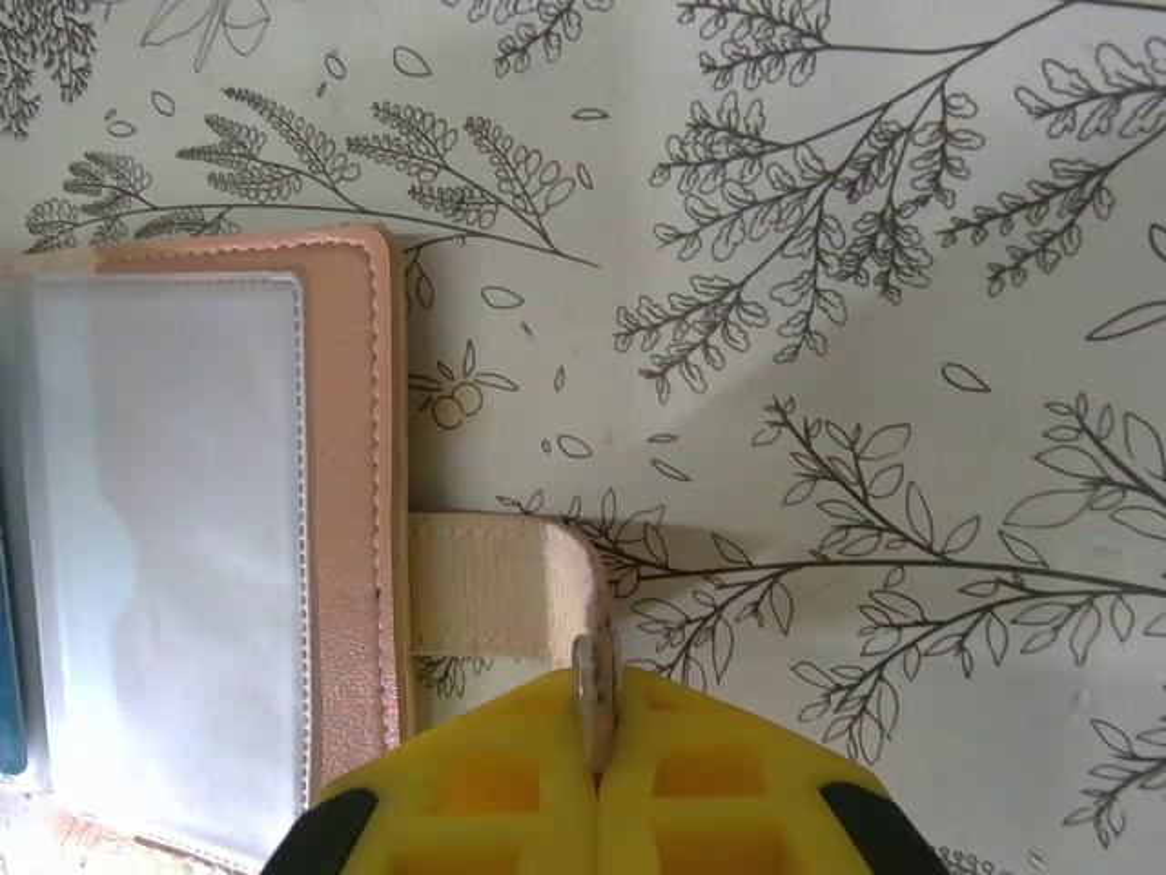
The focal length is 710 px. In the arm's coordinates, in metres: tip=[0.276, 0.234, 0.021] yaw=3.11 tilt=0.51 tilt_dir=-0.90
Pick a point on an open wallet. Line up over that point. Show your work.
Open wallet: pixel (347, 456)
Going straight down, the gripper lands at: (617, 682)
Offset right in the image ~ -0.037 m
Offset up in the image ~ 0.033 m
Image right, in the arm's axes = (cos(yaw), sin(yaw)) = (cos(3.11), sin(3.11)) = (-1.000, 0.032)
Image up, in the arm's axes = (-sin(yaw), cos(yaw)) = (-0.032, -1.000)
Move = offset right * image right + offset up * image up = -0.037 * (-1.000, 0.032) + 0.033 * (-0.032, -1.000) = (0.036, -0.034) m
New position = tip + move = (0.276, 0.234) + (0.036, -0.034) = (0.312, 0.200) m
Distance to move = sqrt(0.036**2 + (-0.034)**2) = 0.050 m
Lined up already (within 0.02 m)? 0.050 >= 0.02, so no
